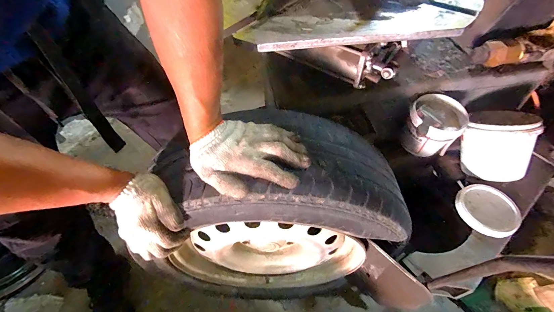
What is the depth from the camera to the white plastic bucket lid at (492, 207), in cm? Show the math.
Edges: (456, 193), (518, 228)
Real size across the view: about 17.2 cm
Size in the image = sqrt((518 - 456)^2 + (228 - 193)^2) = 71 px
Focal length: about 260 px
Distance = focal length * real size / size in the image = 260 * 17.2 / 71 = 63.0 cm
